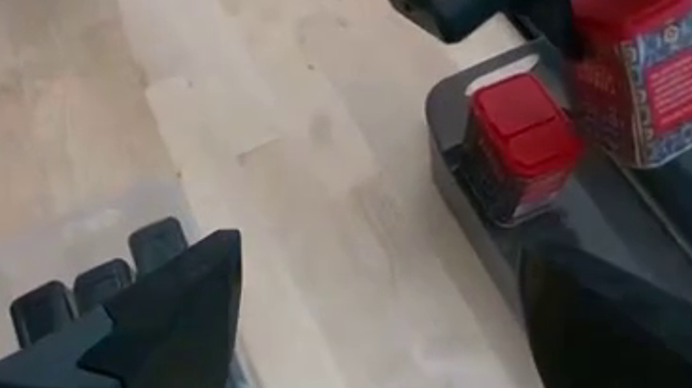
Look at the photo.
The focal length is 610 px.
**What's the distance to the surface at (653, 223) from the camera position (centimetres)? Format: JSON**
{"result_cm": 42.5}

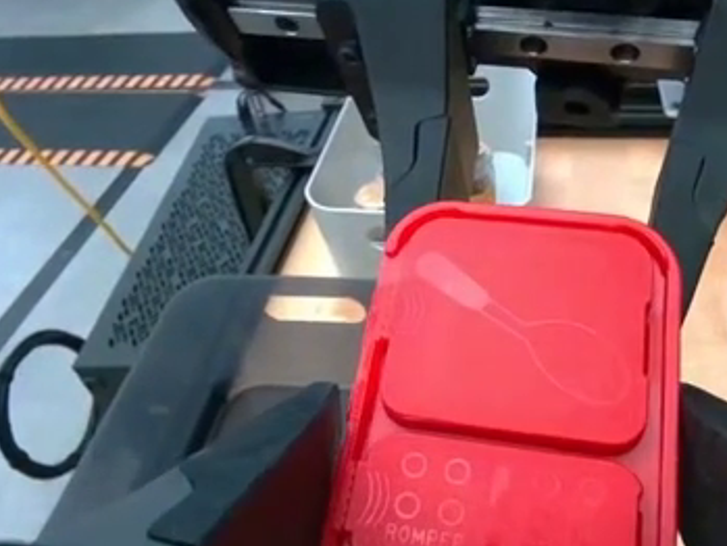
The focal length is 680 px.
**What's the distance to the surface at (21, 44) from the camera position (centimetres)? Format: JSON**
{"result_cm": 334.6}

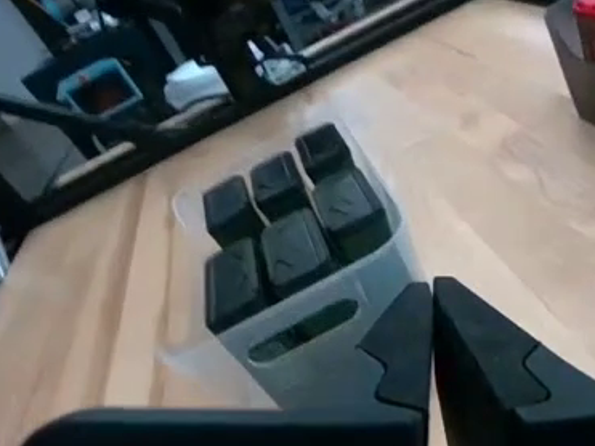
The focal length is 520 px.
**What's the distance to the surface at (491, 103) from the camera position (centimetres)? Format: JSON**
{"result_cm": 45.5}

